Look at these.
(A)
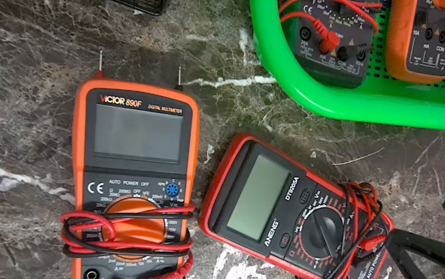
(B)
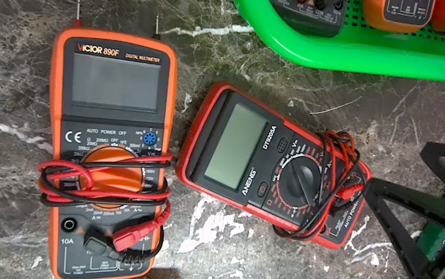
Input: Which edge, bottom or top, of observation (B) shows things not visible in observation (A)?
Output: bottom
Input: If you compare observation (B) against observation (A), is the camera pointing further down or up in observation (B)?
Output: down
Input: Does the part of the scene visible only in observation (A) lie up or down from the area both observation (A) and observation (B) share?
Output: up
